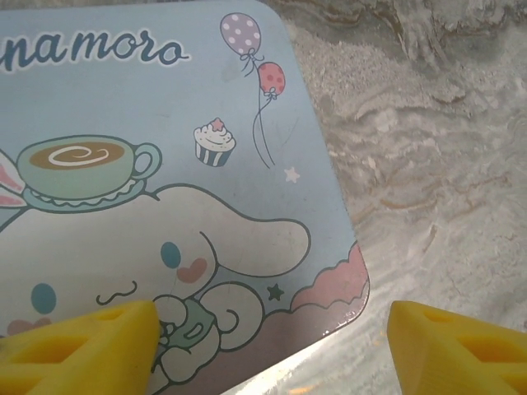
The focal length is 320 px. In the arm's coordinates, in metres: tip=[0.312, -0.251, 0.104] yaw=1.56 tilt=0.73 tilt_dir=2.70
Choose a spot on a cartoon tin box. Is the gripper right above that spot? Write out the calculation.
Cartoon tin box: pixel (167, 177)
Going straight down, the gripper lands at: (257, 312)
Error right in the image ≈ -0.030 m
Error up in the image ≈ 0.043 m
Image right, in the arm's axes = (cos(yaw), sin(yaw)) = (cos(1.56), sin(1.56)) = (0.011, 1.000)
Image up, in the arm's axes = (-sin(yaw), cos(yaw)) = (-1.000, 0.011)
Move = error right × image right + error up × image up = -0.030 × (0.011, 1.000) + 0.043 × (-1.000, 0.011) = (-0.043, -0.030) m
Target = tip + move = (0.312, -0.251) + (-0.043, -0.030) = (0.269, -0.281) m
Distance to move = √((-0.043)² + (-0.030)²) = 0.052 m
Lined up (within 0.02 m)? 0.052 ≥ 0.02, so no
